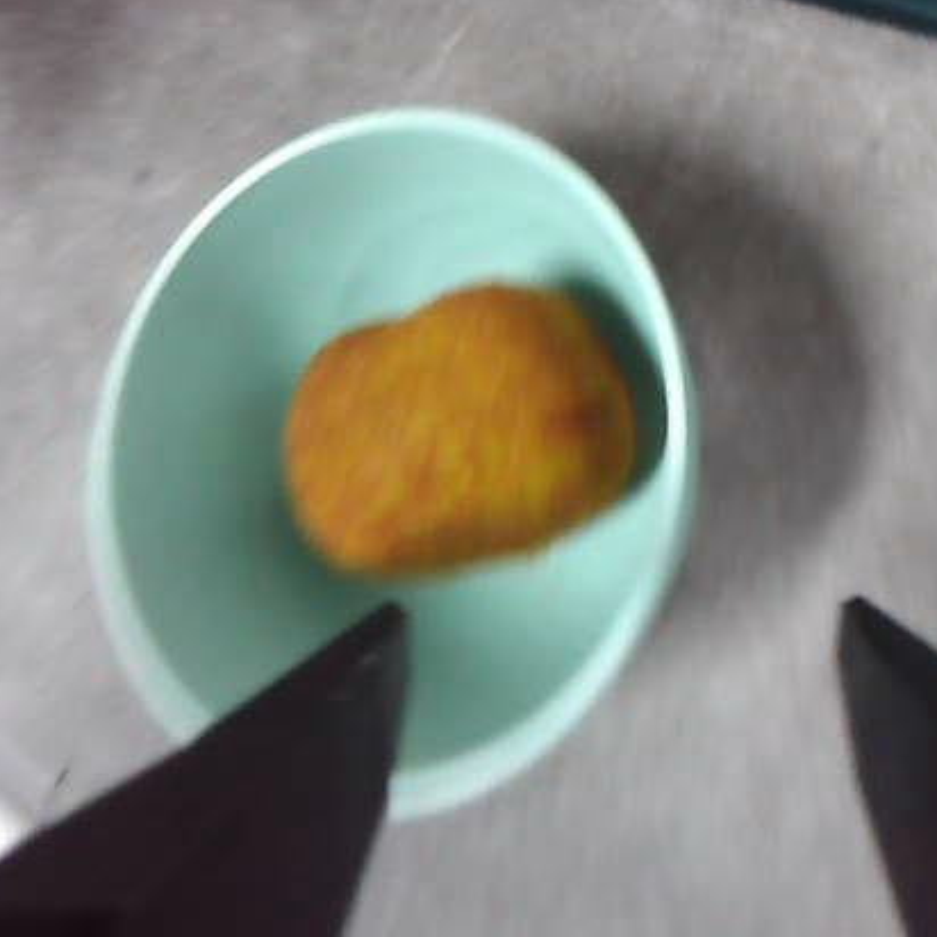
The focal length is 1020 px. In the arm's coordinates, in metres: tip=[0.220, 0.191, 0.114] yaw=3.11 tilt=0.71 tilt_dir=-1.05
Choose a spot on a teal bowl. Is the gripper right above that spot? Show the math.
Teal bowl: pixel (385, 210)
Spot straight below the gripper: (803, 629)
Error right in the picture ≈ -0.075 m
Error up in the picture ≈ 0.083 m
Picture right, in the arm's axes = (cos(yaw), sin(yaw)) = (cos(3.11), sin(3.11)) = (-1.000, 0.032)
Picture up, in the arm's axes = (-sin(yaw), cos(yaw)) = (-0.032, -1.000)
Move = error right × picture right + error up × picture up = -0.075 × (-1.000, 0.032) + 0.083 × (-0.032, -1.000) = (0.072, -0.085) m
Target = tip + move = (0.220, 0.191) + (0.072, -0.085) = (0.292, 0.106) m
Length of the move = √(0.072² + (-0.085)²) = 0.111 m
Lined up (within 0.02 m)? 0.111 ≥ 0.02, so no
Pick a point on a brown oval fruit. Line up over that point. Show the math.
Brown oval fruit: pixel (460, 430)
Spot straight below the gripper: (803, 629)
Error right in the picture ≈ -0.049 m
Error up in the picture ≈ 0.033 m
Picture right, in the arm's axes = (cos(yaw), sin(yaw)) = (cos(3.11), sin(3.11)) = (-1.000, 0.032)
Picture up, in the arm's axes = (-sin(yaw), cos(yaw)) = (-0.032, -1.000)
Move = error right × picture right + error up × picture up = -0.049 × (-1.000, 0.032) + 0.033 × (-0.032, -1.000) = (0.048, -0.035) m
Target = tip + move = (0.220, 0.191) + (0.048, -0.035) = (0.268, 0.156) m
Length of the move = √(0.048² + (-0.035)²) = 0.059 m
Lined up before moving (within 0.02 m)? 0.059 ≥ 0.02, so no
